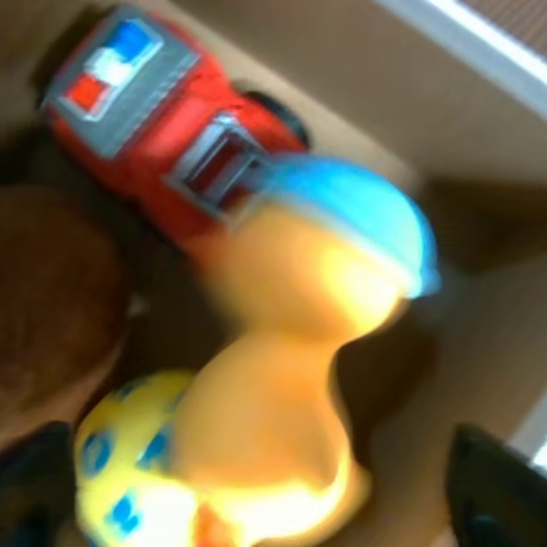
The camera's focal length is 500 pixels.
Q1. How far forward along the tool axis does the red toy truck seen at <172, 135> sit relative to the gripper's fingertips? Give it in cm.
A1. 8.3 cm

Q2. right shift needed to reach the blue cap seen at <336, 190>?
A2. yes

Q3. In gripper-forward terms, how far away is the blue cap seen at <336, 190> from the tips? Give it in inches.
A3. 1.8 in

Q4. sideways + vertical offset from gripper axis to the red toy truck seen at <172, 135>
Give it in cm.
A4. 2.3 cm left, 4.4 cm up

